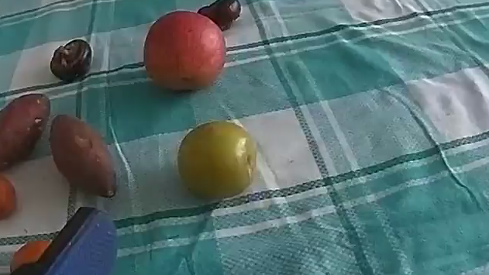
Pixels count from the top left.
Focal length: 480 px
How much jaw opening does the red apple near [184, 46] require, in centimetres? Return JSON. Answer: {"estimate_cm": 6.5}
Tell me how far into the scene the red apple near [184, 46] sits, measured from the camera. (Unit: centimetres) Return JSON. Answer: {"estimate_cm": 35.0}
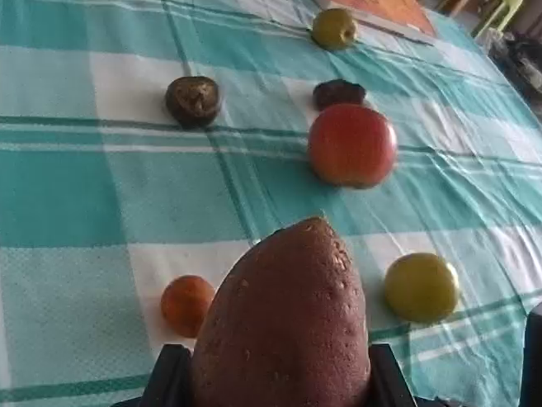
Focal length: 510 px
How much jaw opening does the dark small fruit near [195, 103] require, in centimetres? Return JSON. Answer: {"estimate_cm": 4.1}
Tell me how far into the scene the sweet potato near [281, 367] sits, measured from the camera. (Unit: centimetres) Return JSON. Answer: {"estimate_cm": 10.4}
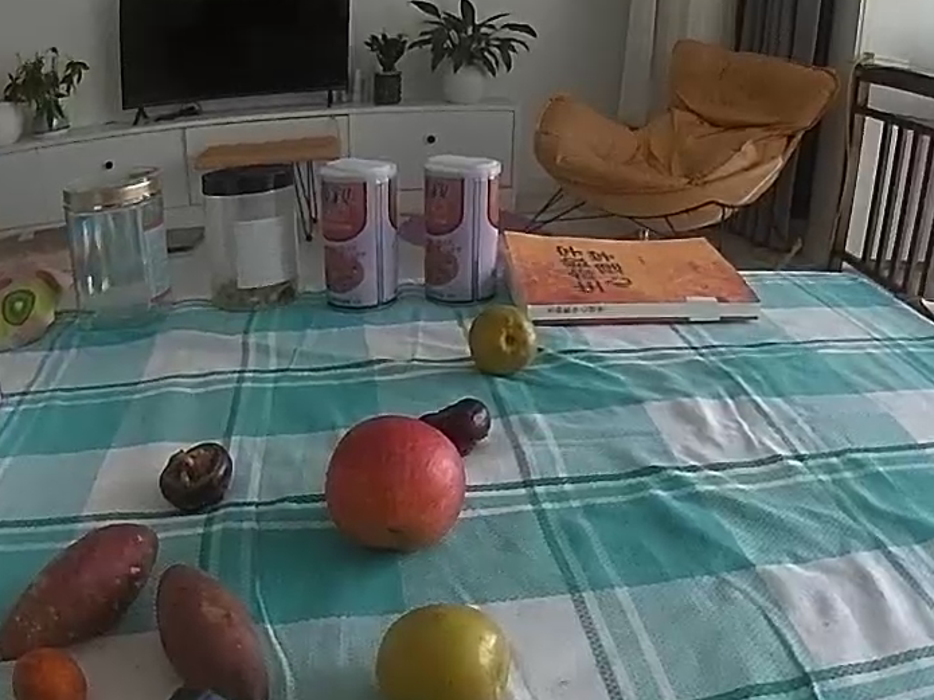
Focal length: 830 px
Tell me how far into the scene the orange book near [562, 280] sits, measured from the camera. (Unit: centimetres) Return JSON. Answer: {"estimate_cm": 68.5}
